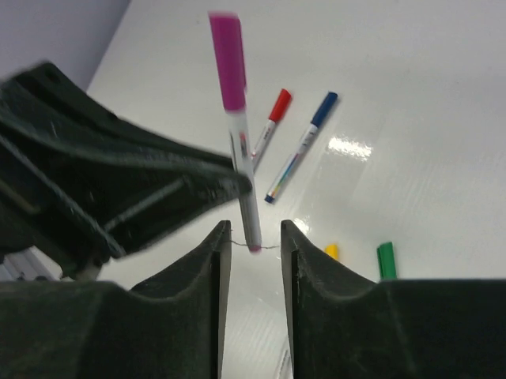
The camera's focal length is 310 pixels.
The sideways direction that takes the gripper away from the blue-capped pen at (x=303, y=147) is left.
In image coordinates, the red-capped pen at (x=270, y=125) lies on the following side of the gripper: right.
